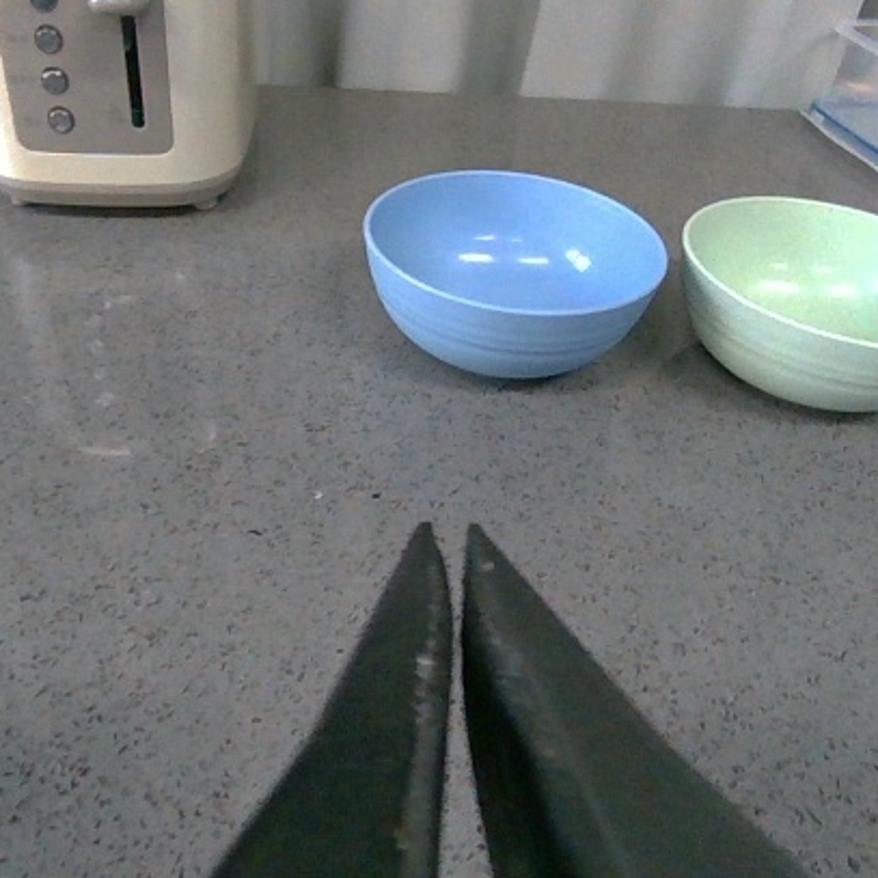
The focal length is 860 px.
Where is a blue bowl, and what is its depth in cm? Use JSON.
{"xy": [514, 275], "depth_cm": 42.9}
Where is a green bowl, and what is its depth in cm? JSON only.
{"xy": [835, 307], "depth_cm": 41.7}
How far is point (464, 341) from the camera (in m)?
0.347
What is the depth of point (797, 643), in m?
0.275
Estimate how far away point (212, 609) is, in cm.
27.7
